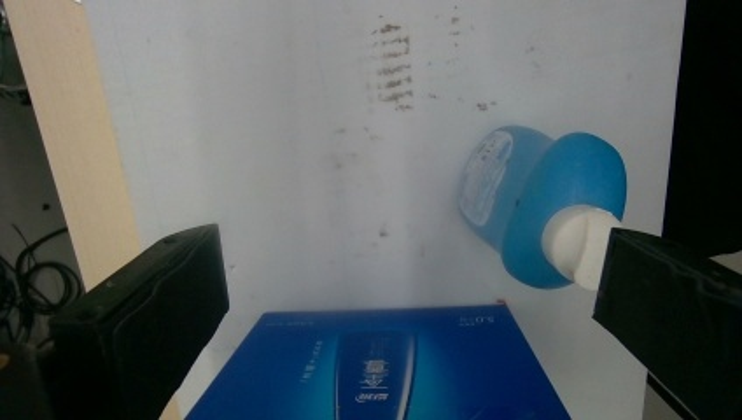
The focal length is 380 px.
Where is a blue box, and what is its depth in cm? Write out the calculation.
Position in the image: (431, 363)
Edges: (228, 361), (536, 361)
Size in the image = 536 - 228 = 308 px
True size ≈ 24.2 cm
Distance = focal length × true size / size in the image = 380 × 24.2 / 308 = 29.9 cm
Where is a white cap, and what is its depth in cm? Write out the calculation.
Position in the image: (578, 228)
Edges: (565, 275), (589, 208)
Size in the image = √((589 - 565)² + (275 - 208)²) = 71 px
True size ≈ 3.1 cm
Distance = focal length × true size / size in the image = 380 × 3.1 / 71 = 16.6 cm
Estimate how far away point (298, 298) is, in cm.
38.3
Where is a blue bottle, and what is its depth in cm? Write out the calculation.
Position in the image: (536, 177)
Edges: (500, 252), (583, 133)
Size in the image = √((583 - 500)² + (252 - 133)²) = 145 px
True size ≈ 7.2 cm
Distance = focal length × true size / size in the image = 380 × 7.2 / 145 = 18.9 cm
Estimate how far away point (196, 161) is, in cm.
35.7
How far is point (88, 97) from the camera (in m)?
0.356
